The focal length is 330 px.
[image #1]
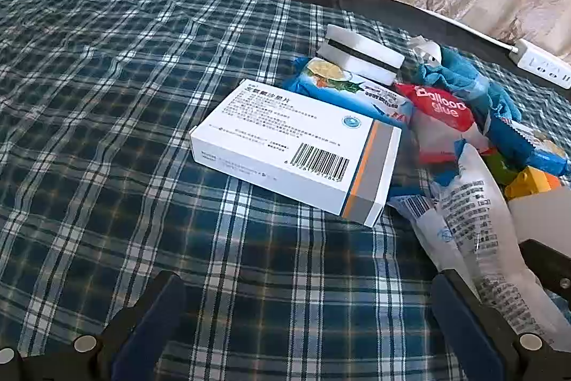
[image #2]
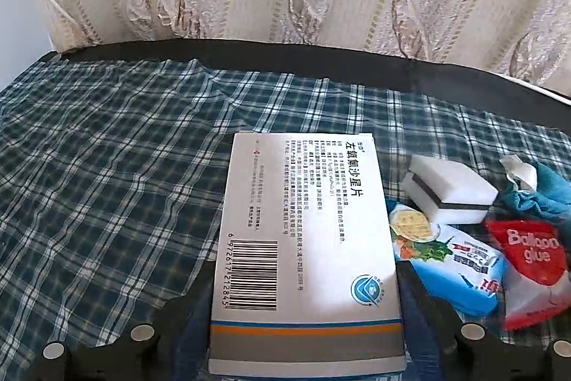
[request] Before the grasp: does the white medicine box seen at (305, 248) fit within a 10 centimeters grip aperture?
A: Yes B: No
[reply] A
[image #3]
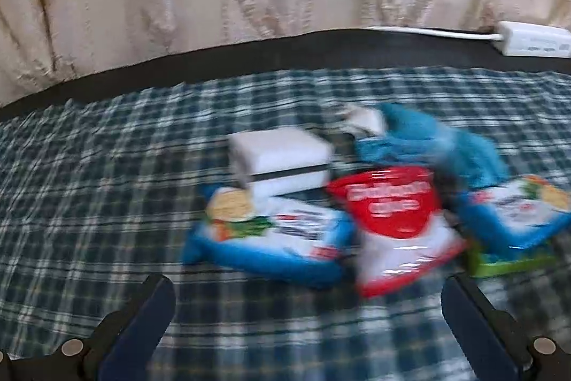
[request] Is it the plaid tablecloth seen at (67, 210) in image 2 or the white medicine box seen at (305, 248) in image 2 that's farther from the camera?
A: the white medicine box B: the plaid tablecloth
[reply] B
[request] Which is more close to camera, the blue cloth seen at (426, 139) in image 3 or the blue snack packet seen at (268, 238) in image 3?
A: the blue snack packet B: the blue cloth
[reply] A
